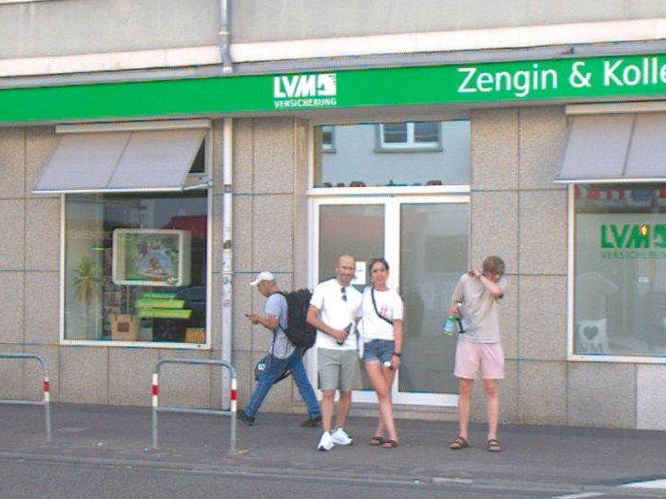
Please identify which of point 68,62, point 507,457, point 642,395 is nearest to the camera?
point 507,457

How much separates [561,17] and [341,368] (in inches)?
175

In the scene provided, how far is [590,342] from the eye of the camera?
625 inches

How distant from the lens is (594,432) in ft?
51.9

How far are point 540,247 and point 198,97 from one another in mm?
4313

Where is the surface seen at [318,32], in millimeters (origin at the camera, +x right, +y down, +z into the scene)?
(-168, -2369, 17297)

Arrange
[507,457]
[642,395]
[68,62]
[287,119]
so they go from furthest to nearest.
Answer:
[68,62], [287,119], [642,395], [507,457]

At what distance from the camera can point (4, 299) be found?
19032 mm

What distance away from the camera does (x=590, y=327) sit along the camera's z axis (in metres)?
15.9

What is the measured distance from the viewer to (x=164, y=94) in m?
17.7

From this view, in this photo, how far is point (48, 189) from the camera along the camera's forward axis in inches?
716

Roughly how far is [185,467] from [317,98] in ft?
16.1

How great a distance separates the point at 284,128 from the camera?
1747cm

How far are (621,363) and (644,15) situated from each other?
137 inches

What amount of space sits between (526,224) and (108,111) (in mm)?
5243

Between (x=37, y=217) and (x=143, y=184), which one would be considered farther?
(x=37, y=217)

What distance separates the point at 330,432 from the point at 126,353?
15.2ft

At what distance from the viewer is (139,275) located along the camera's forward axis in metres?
19.0

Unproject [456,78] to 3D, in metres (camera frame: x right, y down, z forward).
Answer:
(1.32, -1.75, 16.09)

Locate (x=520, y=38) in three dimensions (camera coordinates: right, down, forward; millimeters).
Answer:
(2016, -2163, 16206)

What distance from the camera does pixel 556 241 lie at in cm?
1601

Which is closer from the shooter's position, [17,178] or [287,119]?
[287,119]

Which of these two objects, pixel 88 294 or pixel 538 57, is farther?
pixel 88 294
